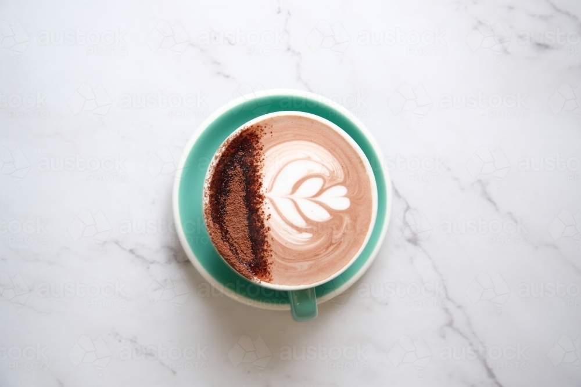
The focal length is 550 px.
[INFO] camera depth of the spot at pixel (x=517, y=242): 406 mm
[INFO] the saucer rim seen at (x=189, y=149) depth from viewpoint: 350 mm
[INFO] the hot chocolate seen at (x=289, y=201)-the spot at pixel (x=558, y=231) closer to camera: the hot chocolate seen at (x=289, y=201)
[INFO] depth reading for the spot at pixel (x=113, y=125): 391 mm
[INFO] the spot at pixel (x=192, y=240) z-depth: 352 mm
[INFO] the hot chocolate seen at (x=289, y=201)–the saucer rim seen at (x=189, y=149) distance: 78 mm
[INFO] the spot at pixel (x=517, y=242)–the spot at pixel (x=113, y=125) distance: 308 mm
